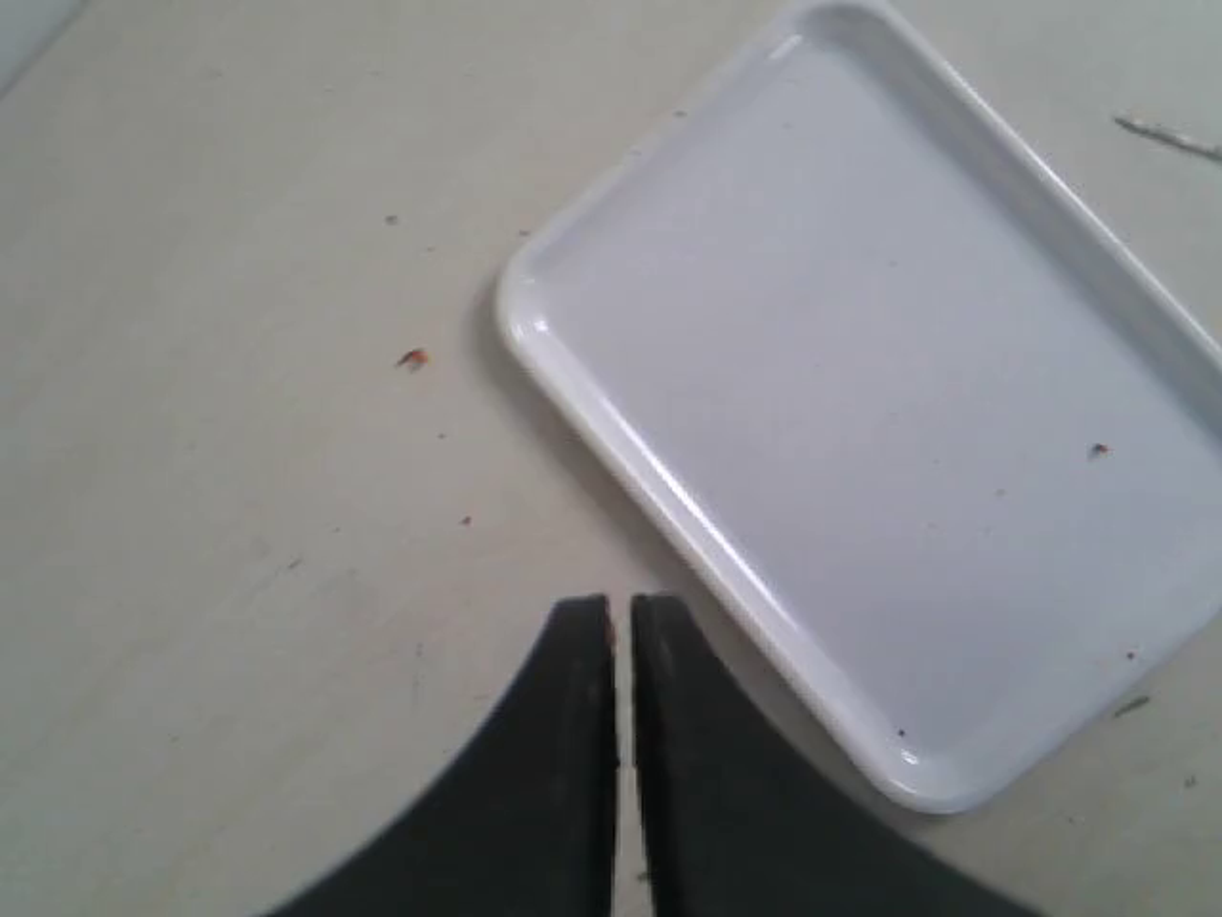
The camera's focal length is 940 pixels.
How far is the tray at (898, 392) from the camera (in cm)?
34.7
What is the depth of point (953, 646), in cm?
35.0
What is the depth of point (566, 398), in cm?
36.0
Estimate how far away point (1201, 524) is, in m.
0.344
